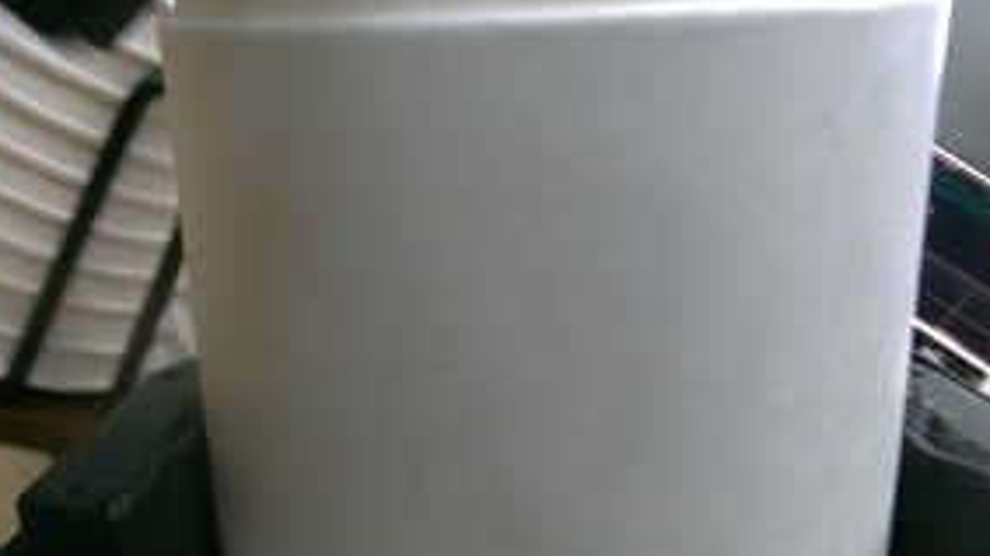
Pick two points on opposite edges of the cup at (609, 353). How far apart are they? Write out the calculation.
True size ~ 6.0 cm
Endpoints: (201, 353), (907, 353)
Apparent size = 907 - 201 = 706 px
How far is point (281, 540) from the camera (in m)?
0.063
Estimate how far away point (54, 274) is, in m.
0.216
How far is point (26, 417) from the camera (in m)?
0.232
